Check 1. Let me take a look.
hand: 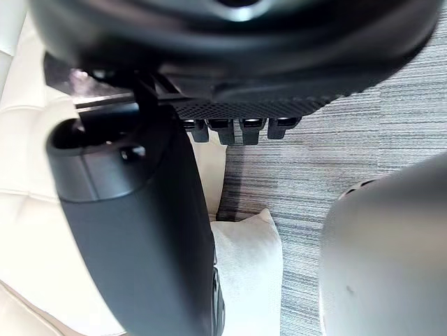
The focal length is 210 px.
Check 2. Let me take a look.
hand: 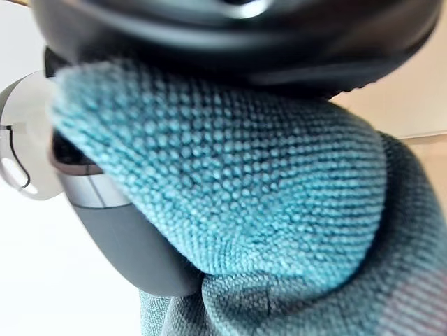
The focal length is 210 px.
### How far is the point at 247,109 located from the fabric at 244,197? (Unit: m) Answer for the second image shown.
about 0.021 m

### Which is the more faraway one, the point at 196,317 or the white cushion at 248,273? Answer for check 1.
the white cushion at 248,273

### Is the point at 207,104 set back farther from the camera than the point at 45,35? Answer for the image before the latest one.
yes

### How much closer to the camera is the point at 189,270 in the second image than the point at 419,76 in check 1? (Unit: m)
0.435 m

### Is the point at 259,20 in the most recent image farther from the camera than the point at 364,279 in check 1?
no

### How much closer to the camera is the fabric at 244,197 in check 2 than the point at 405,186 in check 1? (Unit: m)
0.024 m

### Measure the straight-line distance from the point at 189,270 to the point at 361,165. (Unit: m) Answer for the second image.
about 0.058 m

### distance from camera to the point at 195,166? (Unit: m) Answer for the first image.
about 0.071 m

